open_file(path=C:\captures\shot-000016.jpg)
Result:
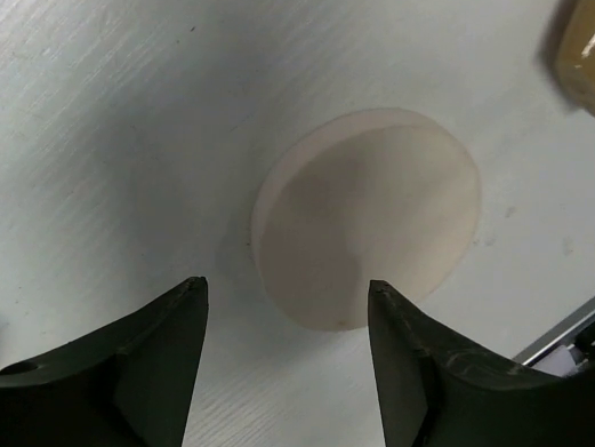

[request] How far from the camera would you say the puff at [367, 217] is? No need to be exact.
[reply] 7 inches
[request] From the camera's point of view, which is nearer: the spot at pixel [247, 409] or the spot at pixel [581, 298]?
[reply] The spot at pixel [247, 409]
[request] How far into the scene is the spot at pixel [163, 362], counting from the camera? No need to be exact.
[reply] 4 inches
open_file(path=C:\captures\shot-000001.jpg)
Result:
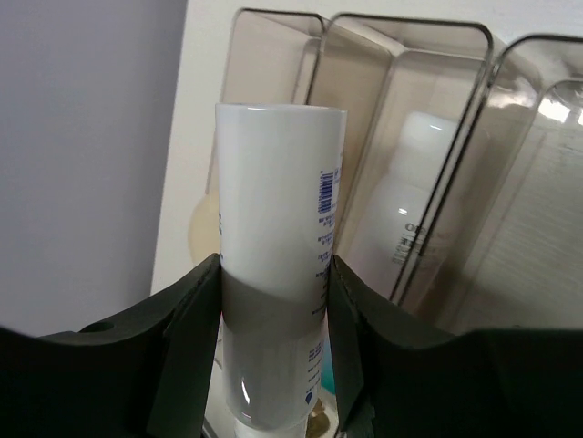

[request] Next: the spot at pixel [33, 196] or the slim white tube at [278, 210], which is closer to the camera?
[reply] The slim white tube at [278, 210]
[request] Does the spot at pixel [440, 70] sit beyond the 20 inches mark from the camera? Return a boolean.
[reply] False
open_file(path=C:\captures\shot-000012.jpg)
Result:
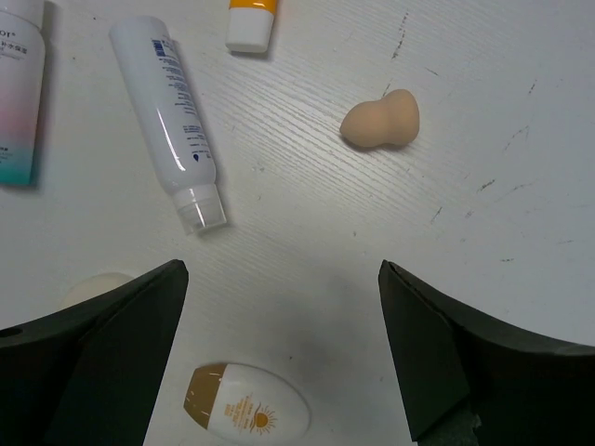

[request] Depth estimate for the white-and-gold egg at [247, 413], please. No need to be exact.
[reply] 11 inches
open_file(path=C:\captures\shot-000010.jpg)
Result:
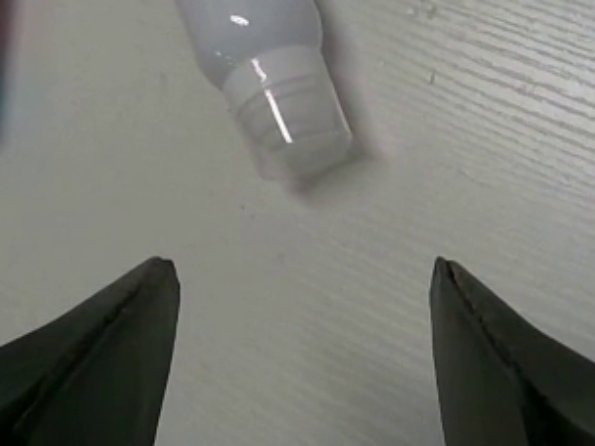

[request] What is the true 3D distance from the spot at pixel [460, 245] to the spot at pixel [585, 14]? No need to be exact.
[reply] 3 inches
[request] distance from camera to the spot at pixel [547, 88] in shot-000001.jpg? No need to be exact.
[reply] 6 inches
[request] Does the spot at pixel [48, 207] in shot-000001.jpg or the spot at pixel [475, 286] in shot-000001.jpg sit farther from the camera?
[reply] The spot at pixel [48, 207] in shot-000001.jpg
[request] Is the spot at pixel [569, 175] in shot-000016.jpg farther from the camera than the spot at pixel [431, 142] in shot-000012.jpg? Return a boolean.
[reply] False
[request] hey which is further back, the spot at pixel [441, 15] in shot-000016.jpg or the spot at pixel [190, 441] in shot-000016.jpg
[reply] The spot at pixel [190, 441] in shot-000016.jpg
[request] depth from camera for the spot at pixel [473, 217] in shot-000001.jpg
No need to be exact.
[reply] 7 inches
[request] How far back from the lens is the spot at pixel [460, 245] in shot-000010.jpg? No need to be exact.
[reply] 9 inches
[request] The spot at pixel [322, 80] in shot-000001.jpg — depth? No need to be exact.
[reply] 7 inches
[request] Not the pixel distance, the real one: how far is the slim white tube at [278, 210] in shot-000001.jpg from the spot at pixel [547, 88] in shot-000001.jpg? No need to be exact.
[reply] 5 inches
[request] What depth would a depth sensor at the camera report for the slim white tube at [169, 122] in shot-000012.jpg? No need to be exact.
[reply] 10 inches
